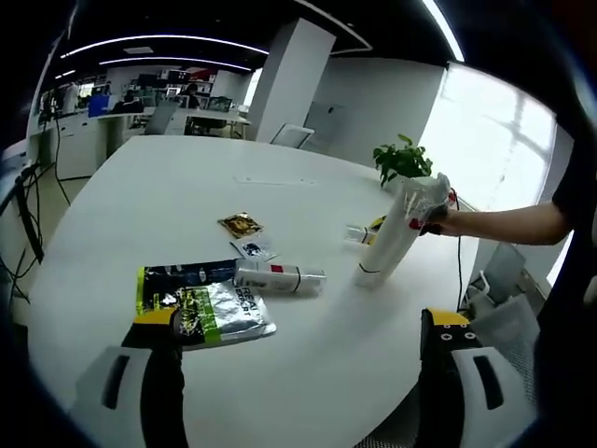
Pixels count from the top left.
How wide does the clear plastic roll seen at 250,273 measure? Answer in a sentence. The breadth of the clear plastic roll seen at 250,273 is about 3.5 cm.
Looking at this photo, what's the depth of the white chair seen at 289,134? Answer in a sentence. The camera is separated from the white chair seen at 289,134 by 125.3 cm.
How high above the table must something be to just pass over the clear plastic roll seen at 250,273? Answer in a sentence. Measured up from the table, the highest point of the clear plastic roll seen at 250,273 is at 3.3 cm.
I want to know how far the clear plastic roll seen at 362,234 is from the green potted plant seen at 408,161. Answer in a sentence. The estimated distance from the green potted plant seen at 408,161 to the clear plastic roll seen at 362,234 is 75.2 cm.
